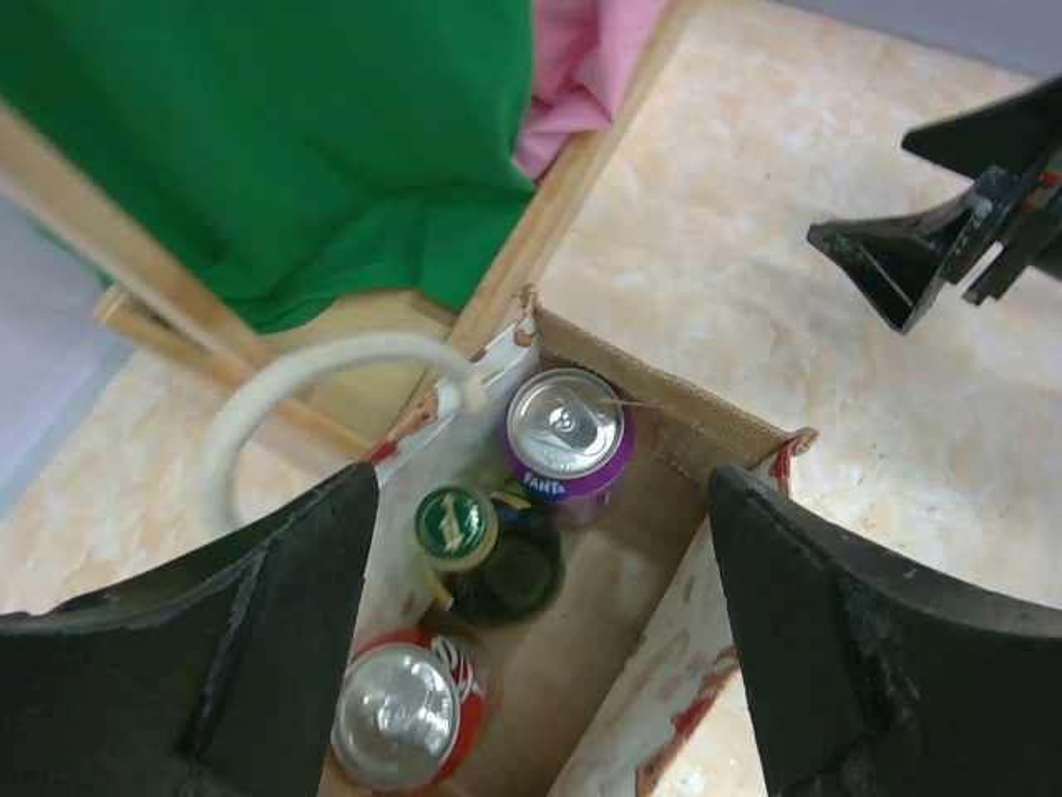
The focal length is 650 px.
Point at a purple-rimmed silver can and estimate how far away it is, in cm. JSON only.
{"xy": [569, 430], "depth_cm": 30.0}
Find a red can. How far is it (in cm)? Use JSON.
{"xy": [415, 709], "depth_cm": 26.2}
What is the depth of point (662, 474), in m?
0.401
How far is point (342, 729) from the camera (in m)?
0.261
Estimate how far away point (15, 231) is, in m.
0.396
